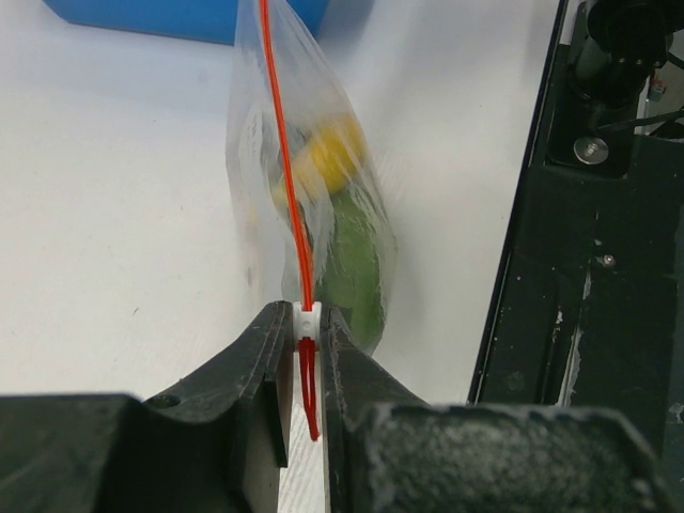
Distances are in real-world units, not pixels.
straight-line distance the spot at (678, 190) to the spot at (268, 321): 43.9 centimetres
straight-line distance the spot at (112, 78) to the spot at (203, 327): 32.2 centimetres
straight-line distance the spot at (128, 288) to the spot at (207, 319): 8.7 centimetres
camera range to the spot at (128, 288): 43.0 centimetres
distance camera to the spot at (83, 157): 48.6 centimetres
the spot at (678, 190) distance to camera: 42.0 centimetres
